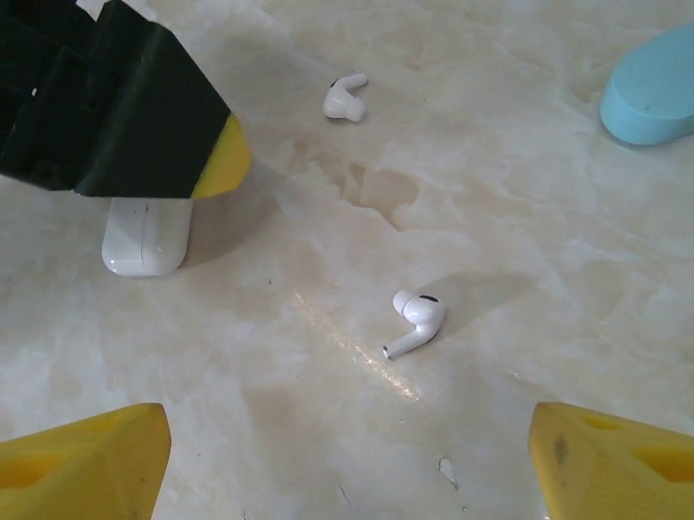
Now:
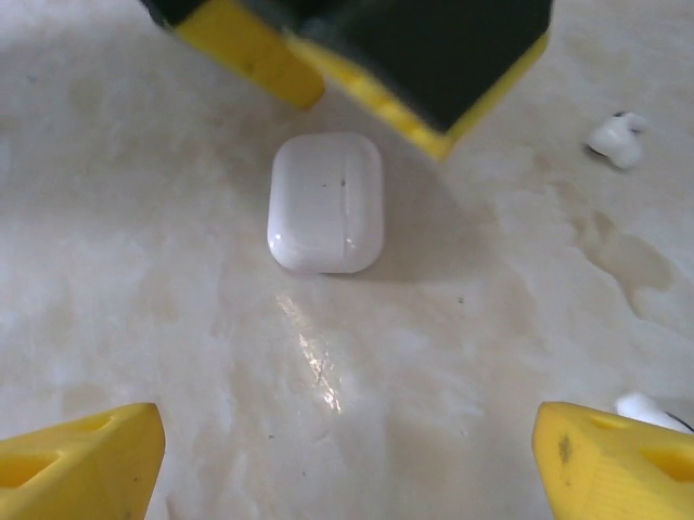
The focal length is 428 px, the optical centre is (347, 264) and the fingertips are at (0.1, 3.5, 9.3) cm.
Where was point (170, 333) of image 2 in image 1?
[80, 403]
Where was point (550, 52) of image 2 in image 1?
[285, 53]
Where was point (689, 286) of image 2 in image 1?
[432, 188]
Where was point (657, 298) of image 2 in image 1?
[410, 209]
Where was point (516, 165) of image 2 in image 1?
[282, 158]
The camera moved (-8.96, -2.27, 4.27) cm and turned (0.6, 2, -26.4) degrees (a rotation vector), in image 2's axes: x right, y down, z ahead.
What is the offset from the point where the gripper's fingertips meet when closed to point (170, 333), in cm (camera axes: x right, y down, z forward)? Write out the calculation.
In image 1: (80, 403)
Lens distortion: small
With the camera's turn undone = (80, 403) rotated by (-0.6, -2, 26.4) degrees = (22, 271)
Parallax in x = 22 - 170 = -148 px
Pixels from centre = 22 - 347 = -325 px
Depth = (focal length * move right - pixels from centre * move ahead) / parallax = (428 * (-8.96) - (-325) * 4.27) / (-148) = (-3834.88 - (-1387.75)) / (-148) = -2447.13 / (-148) = 16.5 cm
Right of the camera = (x - centre x) * depth / focal length = (170 - 347) * 16.5 / 428 = -6.8 cm
Down from the camera = (y - centre y) * depth / focal length = (333 - 264) * 16.5 / 428 = 2.7 cm
From the fingertips = (right, down, depth) - fingertips = (-6.8, 2.7, 16.5) - (0.1, 3.5, 9.3) = (-6.9, -0.8, 7.2) cm
Between the fingers? no
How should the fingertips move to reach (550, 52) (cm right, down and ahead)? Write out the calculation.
In image 1: (285, 53)
Lens distortion: small
With the camera's turn undone = (285, 53) rotated by (-0.6, -2, 26.4) degrees = (370, 49)
Parallax in x = 370 - 550 = -180 px
Pixels from centre = 370 - 347 = 23 px
Depth = (focal length * move right - pixels from centre * move ahead) / parallax = (428 * (-8.96) - 23 * 4.27) / (-180) = (-3834.88 - 98.21) / (-180) = -3933.09 / (-180) = 21.9 cm
Right of the camera: about 10.5 cm
Down from the camera: about -11.1 cm
From the fingertips = (right, down, depth) - fingertips = (10.5, -11.1, 21.9) - (0.1, 3.5, 9.3) = (10.4, -14.6, 12.6) cm
Between the fingers? no
